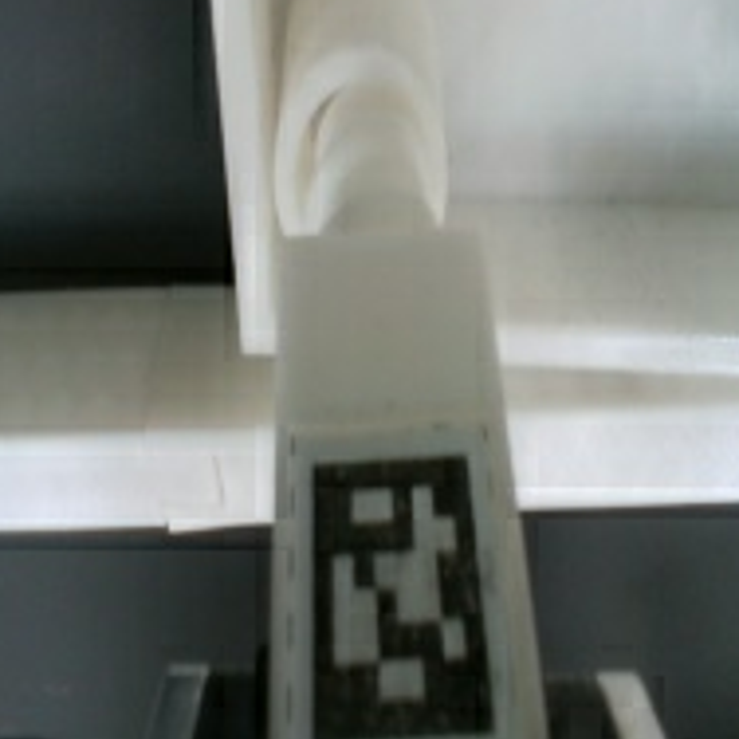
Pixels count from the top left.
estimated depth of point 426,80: 108 mm
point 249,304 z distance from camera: 142 mm
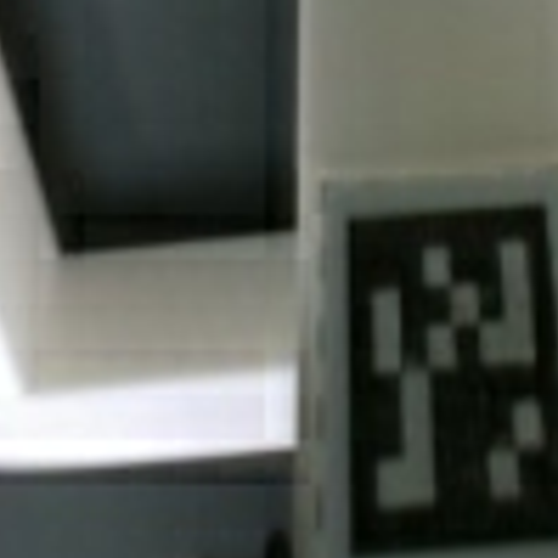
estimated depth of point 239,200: 266 mm
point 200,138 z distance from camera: 258 mm
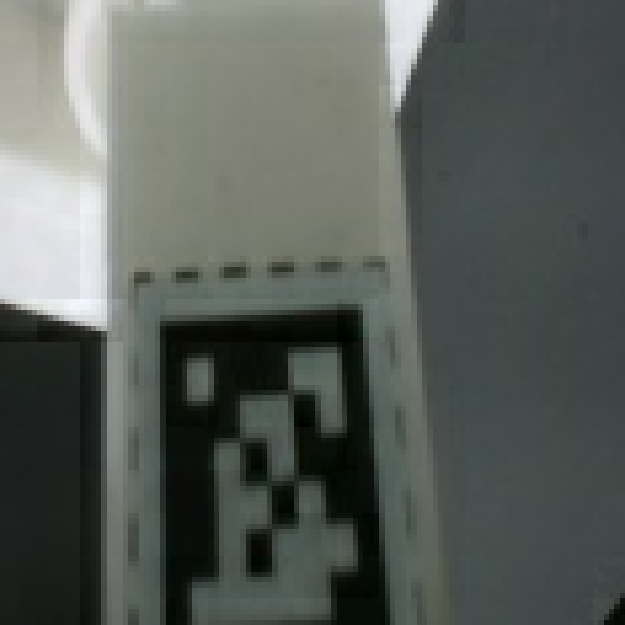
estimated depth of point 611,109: 211 mm
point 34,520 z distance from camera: 264 mm
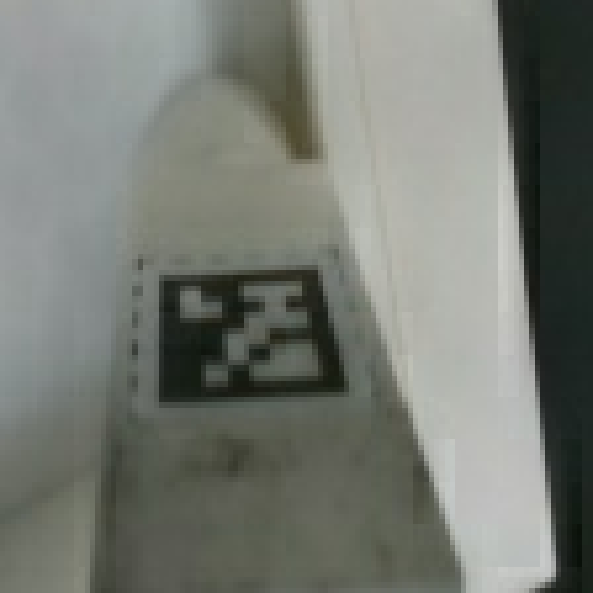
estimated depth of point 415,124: 132 mm
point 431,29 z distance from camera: 129 mm
